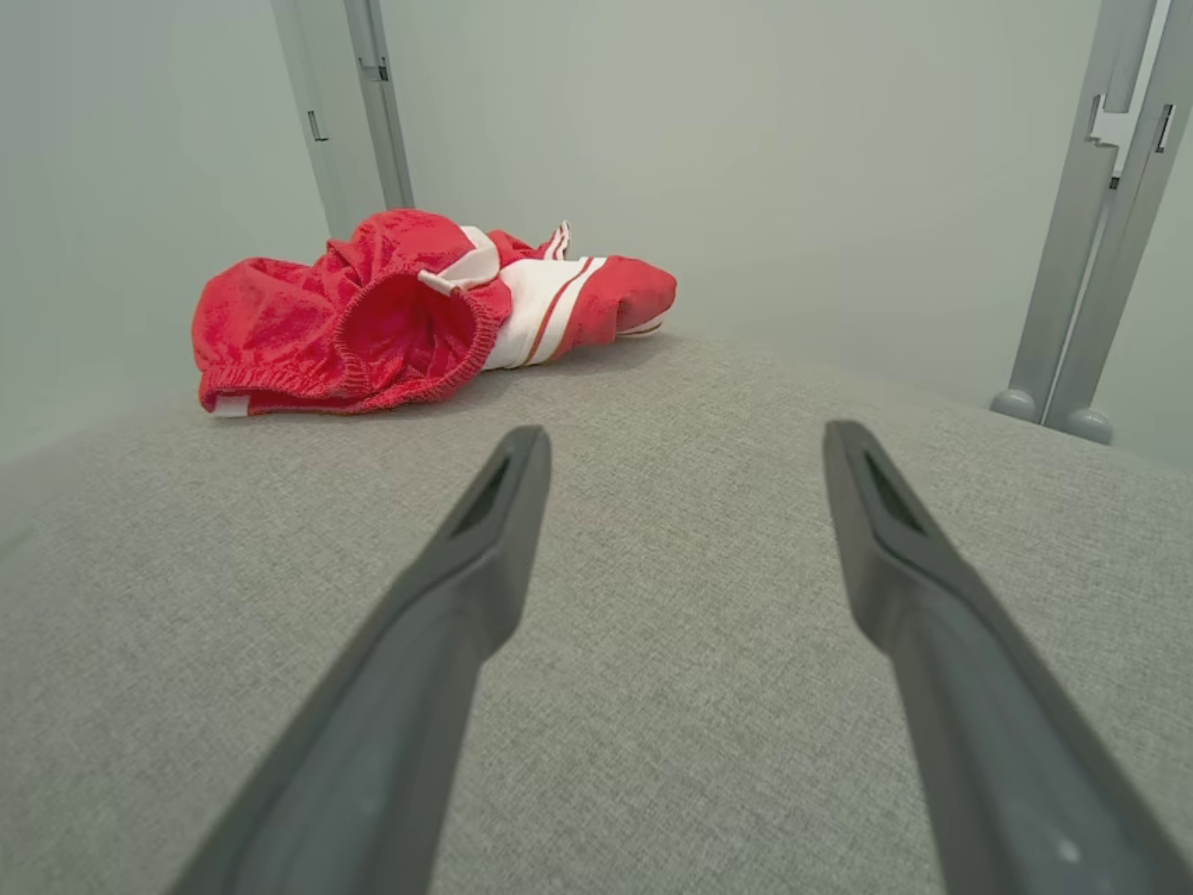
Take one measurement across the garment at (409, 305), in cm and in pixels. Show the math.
True span ~ 27.9 cm
Opposite edges: (192, 342), (652, 265)
Span in pixels = sqrt((652 - 192)**2 + (342 - 265)**2) = 466 px
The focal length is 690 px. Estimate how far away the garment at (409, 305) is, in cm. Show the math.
Depth = focal length * true span / span in pixels = 690 * 27.9 / 466 = 41.3 cm
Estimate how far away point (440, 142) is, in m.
1.086
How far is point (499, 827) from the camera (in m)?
0.187
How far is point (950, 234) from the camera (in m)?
0.647
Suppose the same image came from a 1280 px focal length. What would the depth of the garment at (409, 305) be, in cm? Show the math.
Depth = focal length * true span / span in pixels = 1280 * 27.9 / 466 = 76.6 cm
